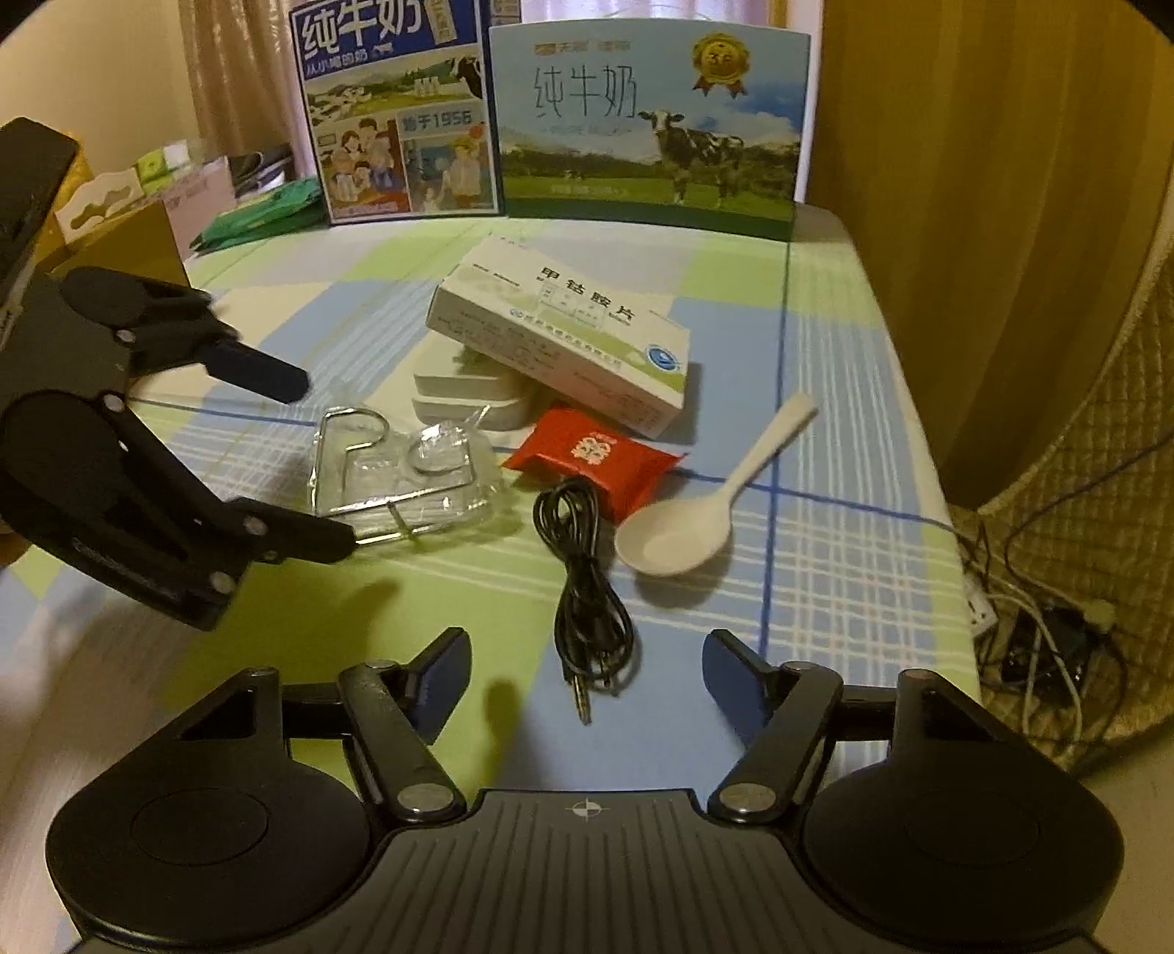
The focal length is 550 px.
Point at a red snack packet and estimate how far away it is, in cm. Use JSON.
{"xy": [569, 445], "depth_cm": 23.5}
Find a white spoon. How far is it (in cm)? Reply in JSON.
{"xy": [666, 538], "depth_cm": 21.1}
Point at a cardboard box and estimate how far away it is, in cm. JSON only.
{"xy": [593, 343], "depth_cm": 24.0}
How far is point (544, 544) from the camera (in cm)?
22.4
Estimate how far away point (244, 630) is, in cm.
19.7
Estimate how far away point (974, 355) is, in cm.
58.0
